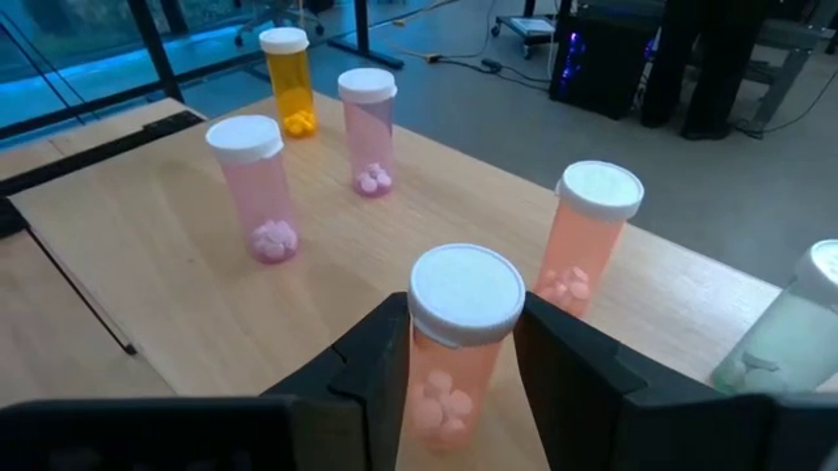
Operator: If you stood in front of the camera looking at it, would the pink bottle at (x=242, y=139) be on your left?
1. no
2. yes
Robot: 1.
Operator: If a tool sweeps the salmon-pink bottle at (x=597, y=189) rightward in the camera image, does the salmon-pink bottle at (x=597, y=189) get closer to the pink bottle at (x=242, y=139)?
1. no
2. yes
Robot: 1.
